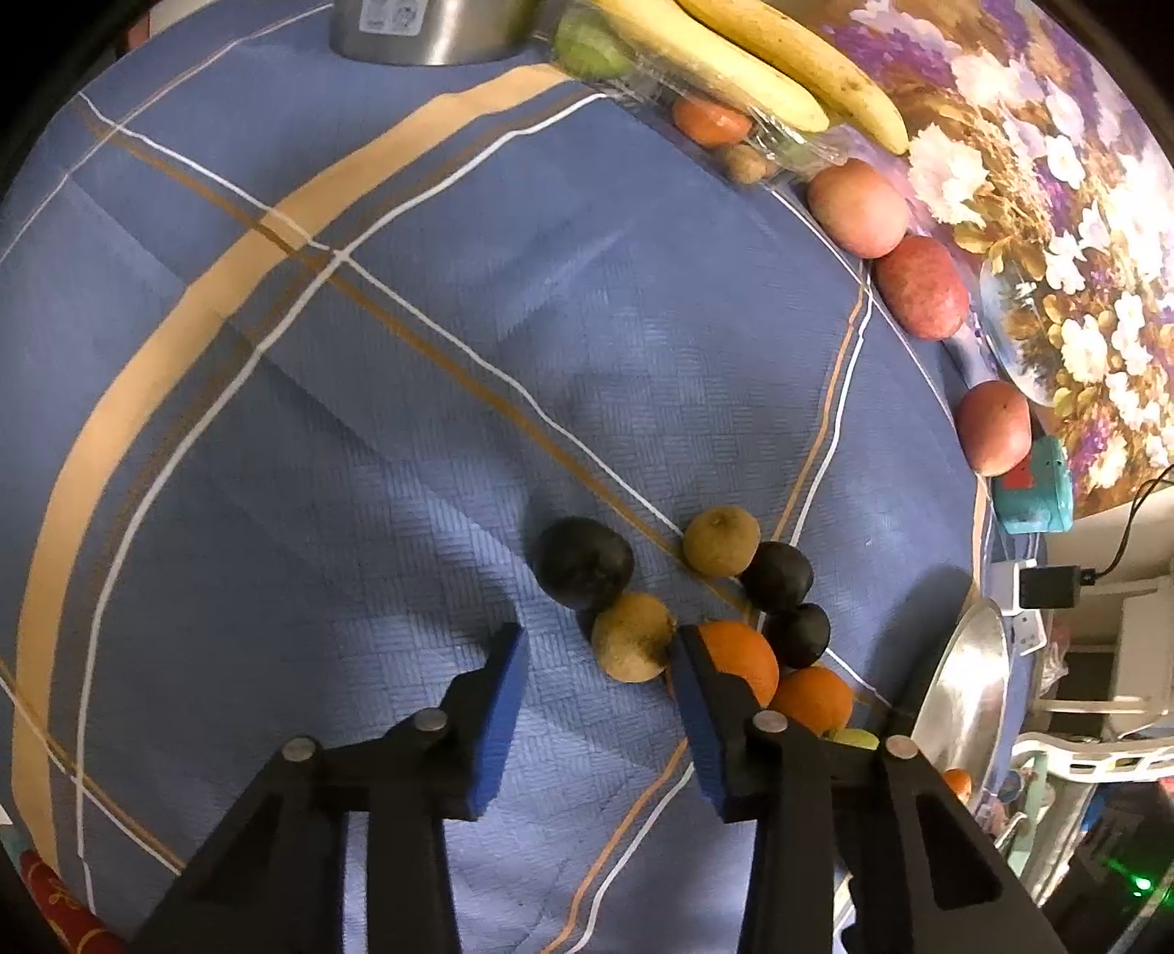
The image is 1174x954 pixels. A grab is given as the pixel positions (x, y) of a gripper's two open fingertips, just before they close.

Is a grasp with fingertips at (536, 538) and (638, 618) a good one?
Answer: No

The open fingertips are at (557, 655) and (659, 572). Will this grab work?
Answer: Yes

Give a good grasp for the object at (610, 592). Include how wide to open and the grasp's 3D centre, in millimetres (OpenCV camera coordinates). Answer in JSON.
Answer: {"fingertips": [[543, 651], [652, 551]], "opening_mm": 46, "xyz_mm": [2, 25, 132]}

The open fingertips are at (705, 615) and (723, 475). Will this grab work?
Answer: Yes

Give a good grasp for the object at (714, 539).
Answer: [[707, 478], [715, 607]]

